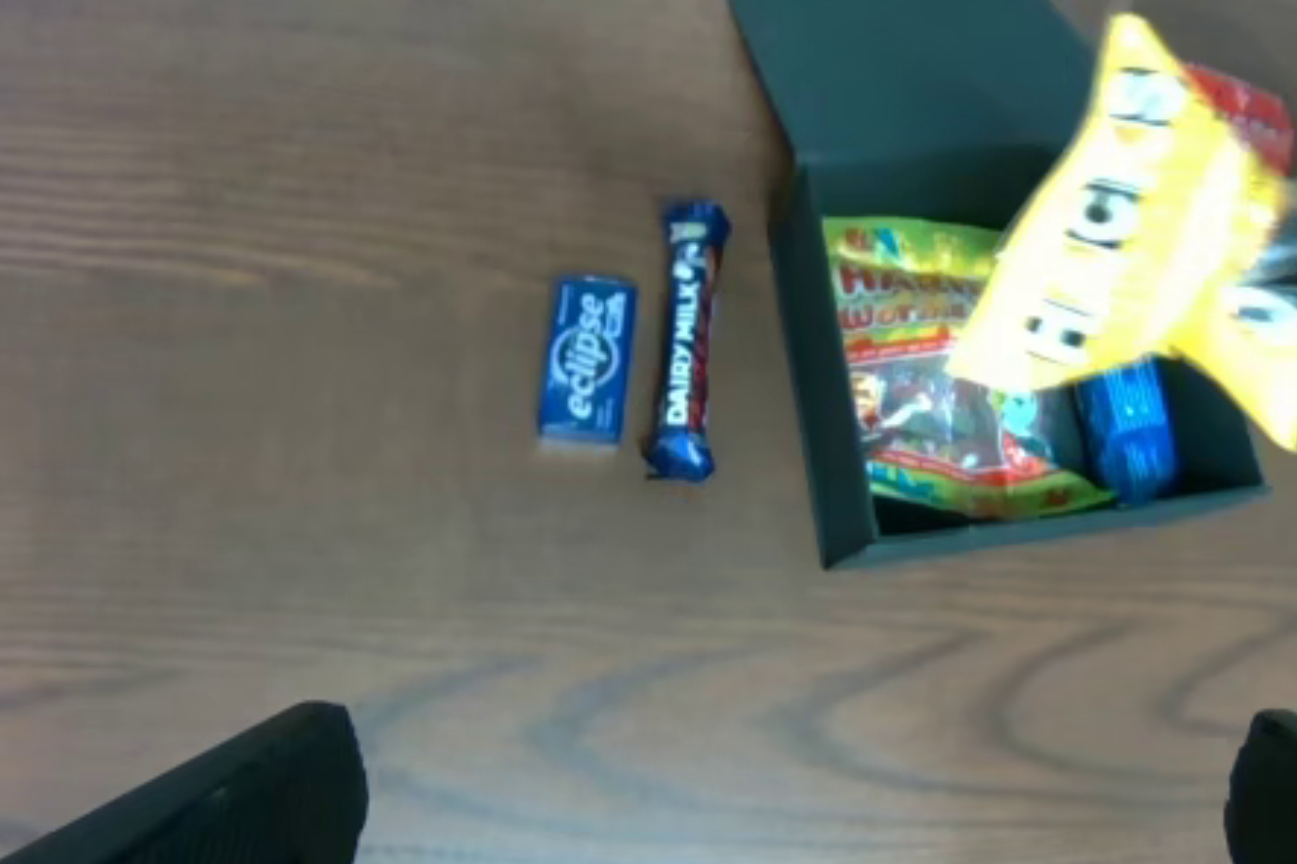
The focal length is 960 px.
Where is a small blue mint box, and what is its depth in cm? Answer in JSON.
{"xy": [595, 303], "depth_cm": 46.3}
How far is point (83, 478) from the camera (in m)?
0.419
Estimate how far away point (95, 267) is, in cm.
44.4
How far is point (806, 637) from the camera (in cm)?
46.1
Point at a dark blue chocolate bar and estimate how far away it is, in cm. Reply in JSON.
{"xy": [680, 461], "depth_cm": 44.8}
